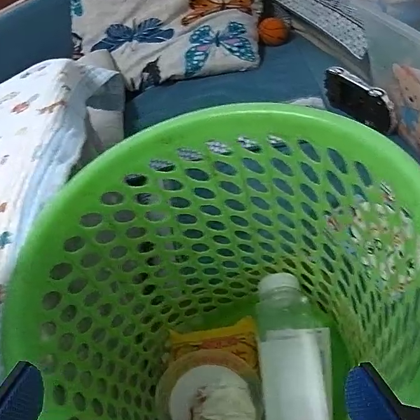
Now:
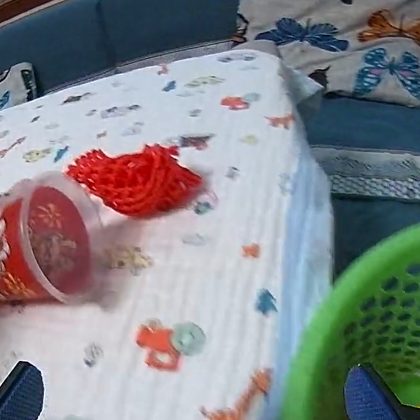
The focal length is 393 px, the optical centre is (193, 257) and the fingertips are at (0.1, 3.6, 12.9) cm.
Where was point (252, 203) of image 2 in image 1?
[11, 176]
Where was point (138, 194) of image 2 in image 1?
out of view
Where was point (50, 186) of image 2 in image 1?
out of view
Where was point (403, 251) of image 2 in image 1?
[107, 164]
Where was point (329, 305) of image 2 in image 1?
[38, 223]
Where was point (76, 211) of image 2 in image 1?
out of view
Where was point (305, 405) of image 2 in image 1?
[17, 301]
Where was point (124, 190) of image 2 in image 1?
out of view
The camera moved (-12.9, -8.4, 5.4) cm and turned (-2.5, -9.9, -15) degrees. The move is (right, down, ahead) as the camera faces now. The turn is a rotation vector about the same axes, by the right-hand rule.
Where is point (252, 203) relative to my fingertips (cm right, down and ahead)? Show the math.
Same point in image 1: (11, 176)
Lens distortion: too large to triangulate
Depth by eye ≈ 29.7 cm
Right of the camera = (x - centre x) * depth / focal length = (252 - 193) * 29.7 / 393 = 4.5 cm
Down from the camera = (y - centre y) * depth / focal length = (203 - 257) * 29.7 / 393 = -4.1 cm
From the fingertips = (right, down, depth) - fingertips = (4.5, -4.1, 29.7) - (0.1, 3.6, 12.9) = (4.4, -7.7, 16.8) cm
Between the fingers? no
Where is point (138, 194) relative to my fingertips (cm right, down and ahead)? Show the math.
Same point in image 1: out of view, so can't triangulate
Depth by eye ≈ 29.1 cm
Right of the camera = (x - centre x) * depth / focal length = (138 - 193) * 29.1 / 393 = -4.1 cm
Down from the camera = (y - centre y) * depth / focal length = (194 - 257) * 29.1 / 393 = -4.7 cm
From the fingertips = (right, down, depth) - fingertips = (-4.1, -4.7, 29.1) - (0.1, 3.6, 12.9) = (-4.2, -8.3, 16.2) cm
Between the fingers? no
